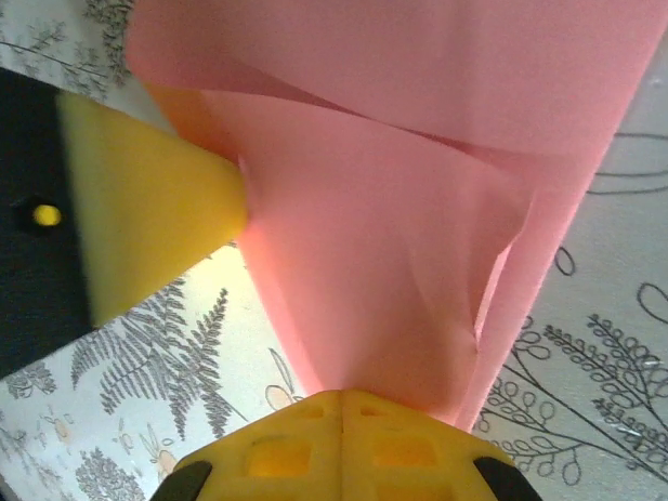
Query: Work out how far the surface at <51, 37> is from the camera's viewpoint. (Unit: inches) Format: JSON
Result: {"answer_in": 4.8}
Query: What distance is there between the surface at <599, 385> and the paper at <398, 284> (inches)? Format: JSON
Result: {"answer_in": 1.4}
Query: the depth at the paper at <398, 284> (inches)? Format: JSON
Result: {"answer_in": 3.1}
